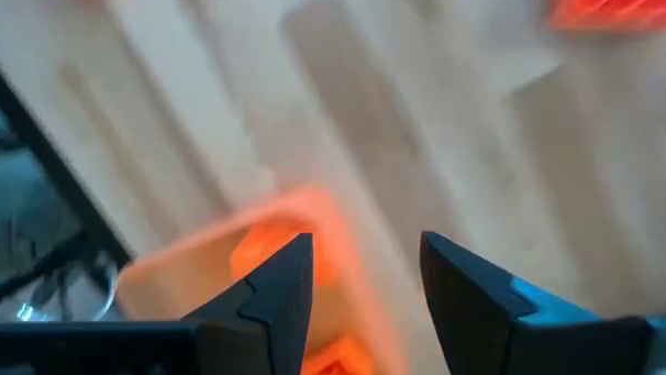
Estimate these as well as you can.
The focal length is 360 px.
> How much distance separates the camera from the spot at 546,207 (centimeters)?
about 22 cm
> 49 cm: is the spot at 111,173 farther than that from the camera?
no
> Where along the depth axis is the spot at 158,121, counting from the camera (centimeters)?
about 23 cm
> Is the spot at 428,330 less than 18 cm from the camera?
no
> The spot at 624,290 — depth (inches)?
about 9 in
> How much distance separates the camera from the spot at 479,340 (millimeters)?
about 71 mm
